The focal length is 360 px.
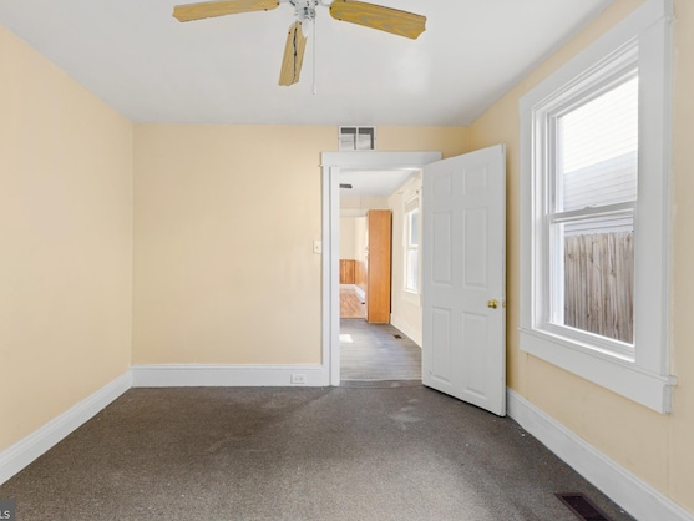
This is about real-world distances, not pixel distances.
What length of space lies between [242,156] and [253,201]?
0.43m

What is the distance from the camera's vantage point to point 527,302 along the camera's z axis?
255 centimetres

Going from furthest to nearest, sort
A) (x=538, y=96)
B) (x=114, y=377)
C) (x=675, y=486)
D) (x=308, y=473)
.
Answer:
(x=114, y=377)
(x=538, y=96)
(x=308, y=473)
(x=675, y=486)

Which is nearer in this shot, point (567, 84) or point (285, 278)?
point (567, 84)

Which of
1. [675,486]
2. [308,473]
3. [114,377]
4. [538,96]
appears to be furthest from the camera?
[114,377]

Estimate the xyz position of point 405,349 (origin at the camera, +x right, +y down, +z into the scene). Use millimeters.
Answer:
(755, 1166, 4755)

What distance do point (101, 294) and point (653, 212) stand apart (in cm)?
352

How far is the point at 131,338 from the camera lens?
3.24 metres

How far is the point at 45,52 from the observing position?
6.86 feet

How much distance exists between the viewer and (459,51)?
7.30ft

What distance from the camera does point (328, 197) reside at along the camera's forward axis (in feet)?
11.1

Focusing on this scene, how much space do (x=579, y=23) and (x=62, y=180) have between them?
10.7 feet

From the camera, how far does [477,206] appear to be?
2.92m

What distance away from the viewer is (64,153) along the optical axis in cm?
232

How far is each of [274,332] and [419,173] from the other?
3.02m

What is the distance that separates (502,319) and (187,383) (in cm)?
279

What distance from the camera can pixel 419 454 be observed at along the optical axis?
2.24m

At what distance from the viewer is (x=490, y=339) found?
2866 mm

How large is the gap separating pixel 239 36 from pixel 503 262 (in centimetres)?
231

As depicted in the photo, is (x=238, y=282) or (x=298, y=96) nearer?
(x=298, y=96)

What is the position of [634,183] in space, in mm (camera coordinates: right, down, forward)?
(1383, -370, 1816)

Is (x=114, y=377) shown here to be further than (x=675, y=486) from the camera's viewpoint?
Yes

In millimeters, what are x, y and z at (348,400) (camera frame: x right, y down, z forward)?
(4, 1188, 3050)
